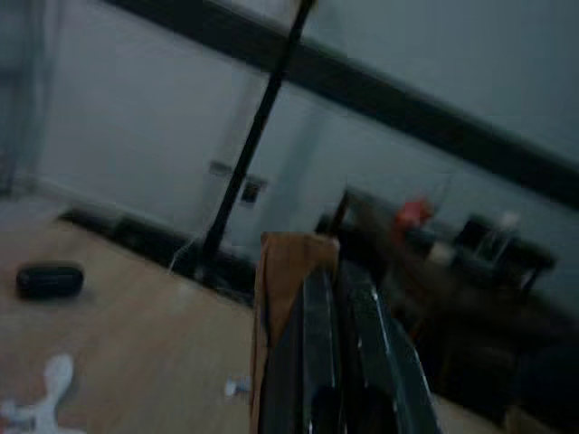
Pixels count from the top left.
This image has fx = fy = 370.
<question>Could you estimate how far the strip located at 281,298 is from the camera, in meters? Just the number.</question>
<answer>0.104</answer>
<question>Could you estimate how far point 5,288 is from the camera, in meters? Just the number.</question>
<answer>0.369</answer>
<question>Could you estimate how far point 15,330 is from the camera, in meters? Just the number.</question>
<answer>0.333</answer>
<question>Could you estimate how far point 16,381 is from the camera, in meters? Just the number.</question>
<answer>0.293</answer>
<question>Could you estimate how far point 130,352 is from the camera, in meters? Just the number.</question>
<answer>0.373</answer>
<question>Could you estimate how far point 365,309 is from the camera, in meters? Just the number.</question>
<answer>0.078</answer>
